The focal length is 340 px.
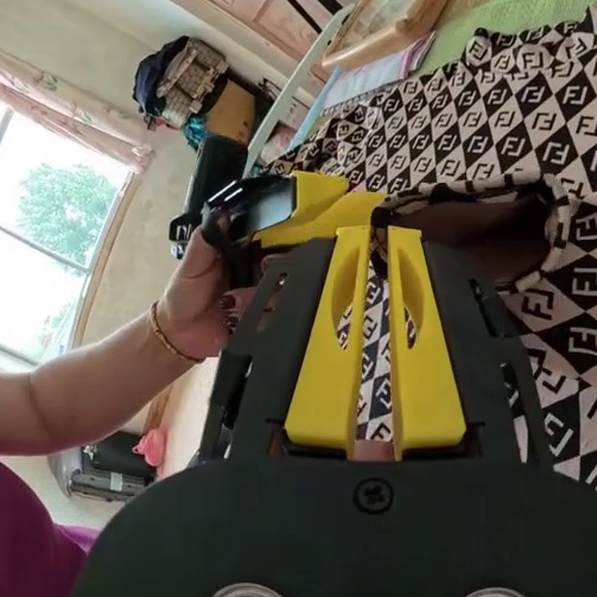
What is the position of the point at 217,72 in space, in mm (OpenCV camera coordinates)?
(-645, -1518, 2020)

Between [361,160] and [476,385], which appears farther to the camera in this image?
[361,160]

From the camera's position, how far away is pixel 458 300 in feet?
0.269

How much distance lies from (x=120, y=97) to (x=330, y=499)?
3.542 m

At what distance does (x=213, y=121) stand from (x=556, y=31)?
7.924 ft

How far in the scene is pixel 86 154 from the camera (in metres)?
2.811

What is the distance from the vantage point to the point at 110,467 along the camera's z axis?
339.8cm

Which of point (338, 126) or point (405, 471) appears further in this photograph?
point (338, 126)

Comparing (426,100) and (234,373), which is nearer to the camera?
(234,373)

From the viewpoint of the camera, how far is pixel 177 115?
83.35 inches

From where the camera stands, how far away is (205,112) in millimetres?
2211

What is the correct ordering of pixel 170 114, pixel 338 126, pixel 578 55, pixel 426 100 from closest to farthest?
pixel 578 55, pixel 426 100, pixel 338 126, pixel 170 114

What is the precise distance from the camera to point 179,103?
2025 millimetres

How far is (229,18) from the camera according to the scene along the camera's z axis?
5.347ft

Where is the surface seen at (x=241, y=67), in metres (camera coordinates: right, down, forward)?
(-0.495, -1.620, 2.080)

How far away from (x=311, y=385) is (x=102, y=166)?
3657 mm

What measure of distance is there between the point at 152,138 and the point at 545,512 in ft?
11.196

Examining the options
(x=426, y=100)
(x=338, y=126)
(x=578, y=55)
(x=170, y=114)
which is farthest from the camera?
(x=170, y=114)

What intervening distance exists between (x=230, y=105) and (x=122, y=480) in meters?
4.088

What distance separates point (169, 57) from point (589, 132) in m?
2.503

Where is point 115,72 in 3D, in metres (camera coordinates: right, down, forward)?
(-1.824, -1.932, 2.493)

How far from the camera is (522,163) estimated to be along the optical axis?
296 millimetres

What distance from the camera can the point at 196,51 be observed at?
1.886m
